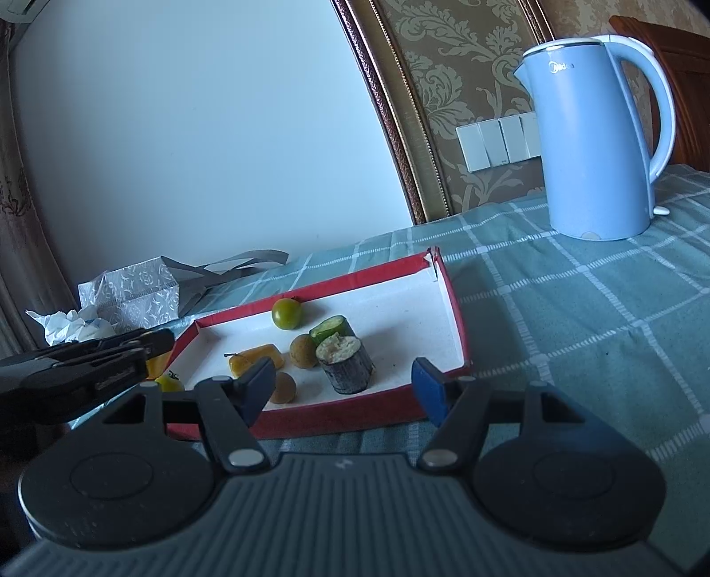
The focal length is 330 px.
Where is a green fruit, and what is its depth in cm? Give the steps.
Location: (287, 309)
Edge pixels: (286, 298), (286, 329)
Size in the image = 329 - 298 = 31 px
Real size ≈ 3.3 cm
Depth = focal length × real size / size in the image = 330 × 3.3 / 31 = 35.1 cm
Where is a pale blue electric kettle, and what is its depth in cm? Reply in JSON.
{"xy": [600, 173], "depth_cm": 26.2}
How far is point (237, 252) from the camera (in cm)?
80.3
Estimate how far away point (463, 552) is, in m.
0.03
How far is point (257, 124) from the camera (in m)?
0.66
